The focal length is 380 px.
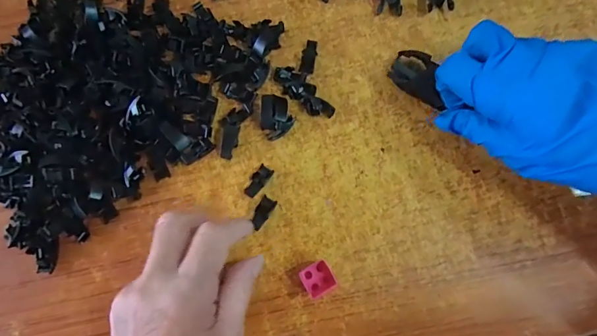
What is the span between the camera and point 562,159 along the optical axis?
21.7 centimetres

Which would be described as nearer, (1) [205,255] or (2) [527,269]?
(1) [205,255]

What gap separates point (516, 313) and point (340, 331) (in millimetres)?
124

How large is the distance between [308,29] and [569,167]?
21.3cm

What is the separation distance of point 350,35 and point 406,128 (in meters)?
0.09

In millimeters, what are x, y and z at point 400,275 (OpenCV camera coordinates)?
(74, 78, 278)

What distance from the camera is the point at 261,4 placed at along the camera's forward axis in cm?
32.9

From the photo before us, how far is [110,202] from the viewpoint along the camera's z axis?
0.29 m

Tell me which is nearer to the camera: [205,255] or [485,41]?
[205,255]

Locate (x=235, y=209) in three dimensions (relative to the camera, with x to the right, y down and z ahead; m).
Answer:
(-0.048, 0.031, 0.291)

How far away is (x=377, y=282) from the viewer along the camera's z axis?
0.909ft

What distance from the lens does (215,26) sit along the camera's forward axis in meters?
0.32

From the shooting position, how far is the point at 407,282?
0.906ft

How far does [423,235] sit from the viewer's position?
0.28 meters

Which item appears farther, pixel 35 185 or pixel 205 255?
pixel 35 185

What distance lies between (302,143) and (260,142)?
0.109 feet

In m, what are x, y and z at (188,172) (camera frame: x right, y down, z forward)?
(-0.086, 0.003, 0.300)

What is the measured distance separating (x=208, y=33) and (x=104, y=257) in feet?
0.63

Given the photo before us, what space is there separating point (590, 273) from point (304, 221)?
0.20 m

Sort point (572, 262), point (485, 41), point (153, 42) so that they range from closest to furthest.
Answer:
point (485, 41), point (572, 262), point (153, 42)

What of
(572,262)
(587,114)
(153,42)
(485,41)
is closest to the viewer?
(587,114)

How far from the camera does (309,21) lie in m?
0.32

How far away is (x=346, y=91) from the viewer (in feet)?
1.01
